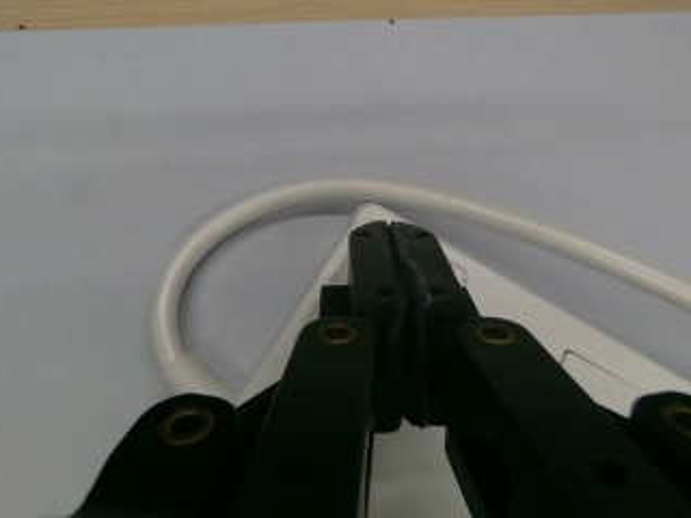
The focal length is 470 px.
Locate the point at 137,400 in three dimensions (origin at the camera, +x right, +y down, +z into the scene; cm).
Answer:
(-5.6, 3.8, 12.7)

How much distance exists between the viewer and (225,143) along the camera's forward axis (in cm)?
15.3

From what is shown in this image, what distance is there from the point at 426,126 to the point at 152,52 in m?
0.099

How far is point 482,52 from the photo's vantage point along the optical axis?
0.560 ft

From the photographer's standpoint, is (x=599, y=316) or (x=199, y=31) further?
(x=199, y=31)

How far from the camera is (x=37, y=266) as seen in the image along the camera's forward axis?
0.137 meters

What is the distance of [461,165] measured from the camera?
15.5cm

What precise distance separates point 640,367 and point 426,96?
0.107 meters

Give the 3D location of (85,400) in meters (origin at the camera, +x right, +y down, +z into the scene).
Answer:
(-0.070, 0.038, 0.127)

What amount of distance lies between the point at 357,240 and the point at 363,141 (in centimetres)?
6.6

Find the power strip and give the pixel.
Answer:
(536,329)

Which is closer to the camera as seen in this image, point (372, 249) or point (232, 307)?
point (372, 249)

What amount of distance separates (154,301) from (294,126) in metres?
0.072

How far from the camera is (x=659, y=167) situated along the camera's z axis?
0.159 m

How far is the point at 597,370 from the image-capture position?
0.112m

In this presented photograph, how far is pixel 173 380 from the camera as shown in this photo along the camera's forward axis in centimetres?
12.0

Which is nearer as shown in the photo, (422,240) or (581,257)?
(422,240)

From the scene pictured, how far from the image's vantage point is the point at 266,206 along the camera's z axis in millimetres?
140

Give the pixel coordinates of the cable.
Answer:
(255, 212)
